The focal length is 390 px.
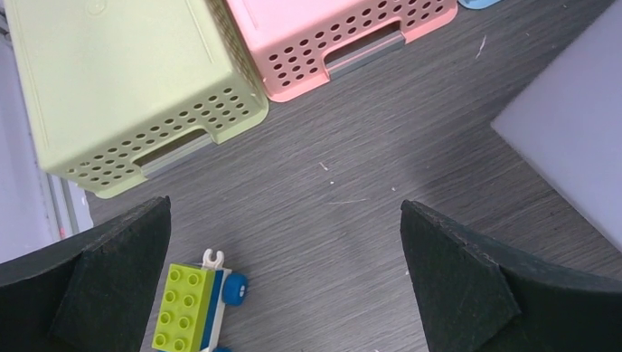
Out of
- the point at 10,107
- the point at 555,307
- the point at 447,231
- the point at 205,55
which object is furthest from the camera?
the point at 10,107

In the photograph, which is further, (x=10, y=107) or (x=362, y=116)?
(x=10, y=107)

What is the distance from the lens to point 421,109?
1.205ft

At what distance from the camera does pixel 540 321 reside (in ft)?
0.228

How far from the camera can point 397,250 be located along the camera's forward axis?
1.131 feet

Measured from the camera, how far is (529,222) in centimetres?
33.3

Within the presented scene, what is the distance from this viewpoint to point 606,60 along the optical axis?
0.599ft

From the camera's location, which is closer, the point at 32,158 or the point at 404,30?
the point at 404,30

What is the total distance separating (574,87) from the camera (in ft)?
0.618

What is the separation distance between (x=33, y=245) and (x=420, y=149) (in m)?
0.423

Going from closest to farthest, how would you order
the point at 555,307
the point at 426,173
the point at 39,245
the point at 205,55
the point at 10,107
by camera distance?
the point at 555,307 → the point at 205,55 → the point at 426,173 → the point at 39,245 → the point at 10,107

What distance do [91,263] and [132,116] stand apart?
0.859ft

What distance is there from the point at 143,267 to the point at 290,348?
0.254 m

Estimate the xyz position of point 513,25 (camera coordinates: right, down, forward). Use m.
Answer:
(0.191, -0.142, 0.371)

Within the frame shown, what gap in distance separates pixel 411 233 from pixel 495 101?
0.889ft

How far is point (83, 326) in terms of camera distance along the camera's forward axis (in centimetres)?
8.6

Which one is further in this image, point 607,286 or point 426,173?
point 426,173

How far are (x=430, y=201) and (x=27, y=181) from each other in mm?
452

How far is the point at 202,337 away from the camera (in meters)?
0.306

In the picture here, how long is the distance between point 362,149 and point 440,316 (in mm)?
263

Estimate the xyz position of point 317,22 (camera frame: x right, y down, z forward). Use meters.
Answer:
(0.006, -0.126, 0.316)

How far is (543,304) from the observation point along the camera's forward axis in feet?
0.225

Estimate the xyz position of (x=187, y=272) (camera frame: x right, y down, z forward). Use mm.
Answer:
(-96, 75, 300)
